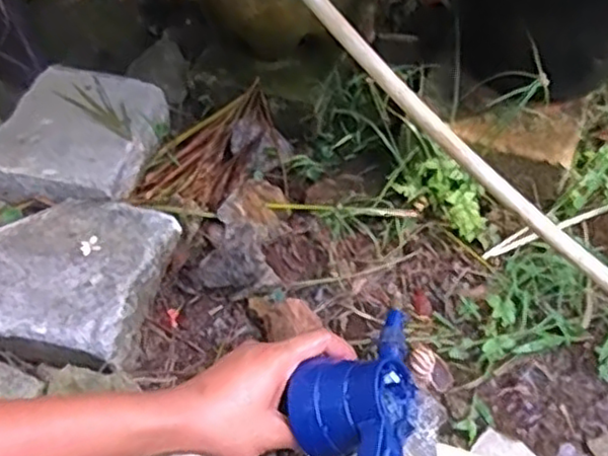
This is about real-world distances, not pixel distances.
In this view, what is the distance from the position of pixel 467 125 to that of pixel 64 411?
0.59 m

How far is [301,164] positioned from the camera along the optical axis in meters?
0.91

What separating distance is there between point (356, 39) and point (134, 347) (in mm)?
408

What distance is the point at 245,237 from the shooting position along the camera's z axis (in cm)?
79.3

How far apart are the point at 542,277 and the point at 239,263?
1.091ft

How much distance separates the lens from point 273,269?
0.82 m

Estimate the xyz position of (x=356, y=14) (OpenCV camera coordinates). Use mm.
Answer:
(74, -307, 1000)

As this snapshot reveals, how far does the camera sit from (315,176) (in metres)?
0.91

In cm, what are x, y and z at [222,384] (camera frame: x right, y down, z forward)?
(-5.7, 10.9, 47.8)

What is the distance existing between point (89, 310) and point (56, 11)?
25.06 inches

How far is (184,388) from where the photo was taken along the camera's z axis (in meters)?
0.47

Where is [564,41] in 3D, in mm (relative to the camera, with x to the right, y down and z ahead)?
(280, -202, 758)

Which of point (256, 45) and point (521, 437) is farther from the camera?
point (256, 45)

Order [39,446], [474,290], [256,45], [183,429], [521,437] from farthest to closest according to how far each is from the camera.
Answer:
[256,45], [474,290], [521,437], [183,429], [39,446]

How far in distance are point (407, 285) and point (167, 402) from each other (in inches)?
16.73

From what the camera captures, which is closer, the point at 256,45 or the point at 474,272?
the point at 474,272

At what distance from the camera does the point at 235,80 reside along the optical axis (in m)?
0.96

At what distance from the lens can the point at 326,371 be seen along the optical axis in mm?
499

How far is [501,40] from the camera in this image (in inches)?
31.44

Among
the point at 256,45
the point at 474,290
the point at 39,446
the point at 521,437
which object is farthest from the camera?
the point at 256,45

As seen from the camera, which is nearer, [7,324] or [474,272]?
[7,324]

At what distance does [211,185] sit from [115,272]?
19.8 centimetres

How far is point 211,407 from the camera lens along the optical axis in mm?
461
